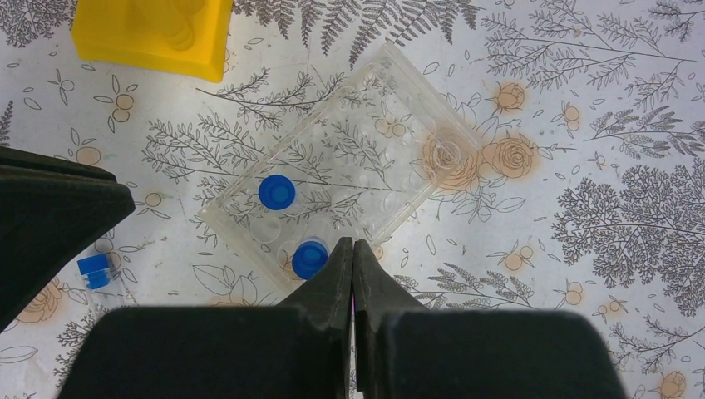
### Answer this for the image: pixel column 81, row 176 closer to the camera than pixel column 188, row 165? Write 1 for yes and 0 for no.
1

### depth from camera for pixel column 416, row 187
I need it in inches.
8.8

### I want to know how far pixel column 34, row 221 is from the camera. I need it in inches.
3.8

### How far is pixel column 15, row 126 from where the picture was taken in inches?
7.8

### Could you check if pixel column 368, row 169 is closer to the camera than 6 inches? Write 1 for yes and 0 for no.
0

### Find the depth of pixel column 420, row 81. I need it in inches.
8.8

